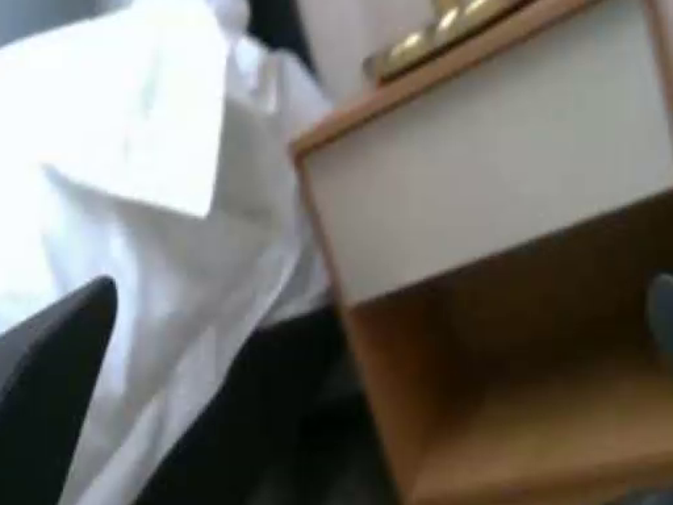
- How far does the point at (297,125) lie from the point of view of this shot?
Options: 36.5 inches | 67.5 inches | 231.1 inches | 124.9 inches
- 36.5 inches
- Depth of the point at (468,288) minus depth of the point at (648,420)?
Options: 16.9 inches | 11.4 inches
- 11.4 inches
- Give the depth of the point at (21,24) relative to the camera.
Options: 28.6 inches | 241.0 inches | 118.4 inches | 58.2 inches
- 28.6 inches
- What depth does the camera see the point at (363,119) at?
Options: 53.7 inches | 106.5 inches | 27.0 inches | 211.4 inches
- 27.0 inches
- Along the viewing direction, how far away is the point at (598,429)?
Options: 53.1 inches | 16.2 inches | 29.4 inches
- 29.4 inches
